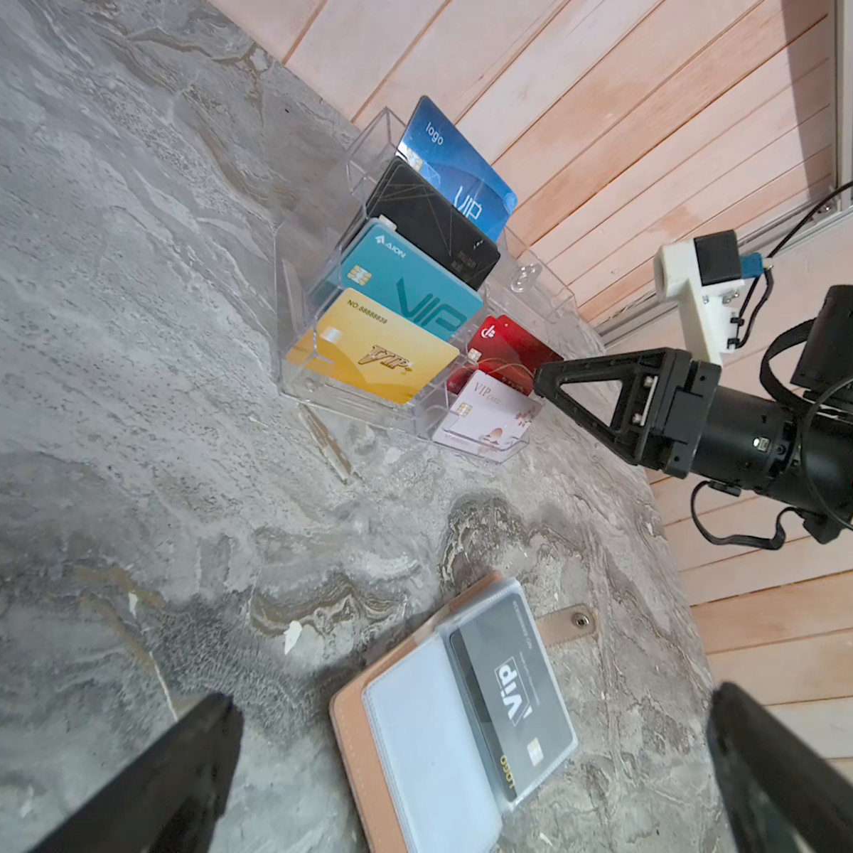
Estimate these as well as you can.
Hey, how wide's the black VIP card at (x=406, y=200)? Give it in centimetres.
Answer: 2.8 centimetres.
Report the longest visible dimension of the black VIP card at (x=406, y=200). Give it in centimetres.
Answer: 7.3 centimetres.
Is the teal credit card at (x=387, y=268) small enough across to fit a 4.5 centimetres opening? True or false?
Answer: True.
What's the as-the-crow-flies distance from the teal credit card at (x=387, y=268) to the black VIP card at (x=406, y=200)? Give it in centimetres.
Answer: 3.1 centimetres.
